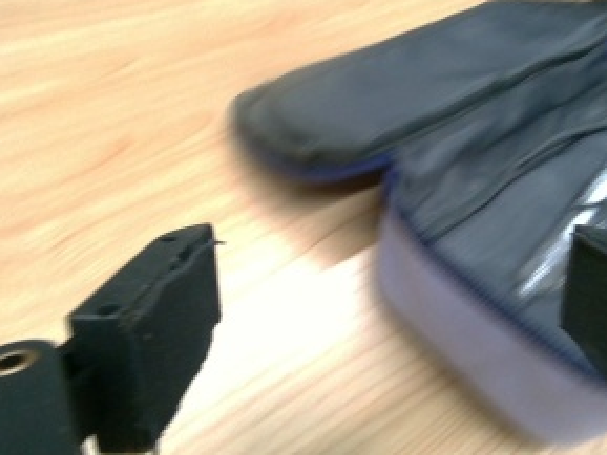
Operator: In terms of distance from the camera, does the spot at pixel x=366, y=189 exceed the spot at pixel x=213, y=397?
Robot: yes
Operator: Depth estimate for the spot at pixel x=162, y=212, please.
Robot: ~201 millimeters
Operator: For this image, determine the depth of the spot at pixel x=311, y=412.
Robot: ~153 millimeters
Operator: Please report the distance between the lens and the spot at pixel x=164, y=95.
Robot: ~247 millimeters
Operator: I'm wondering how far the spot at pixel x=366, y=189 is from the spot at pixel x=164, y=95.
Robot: ~121 millimeters
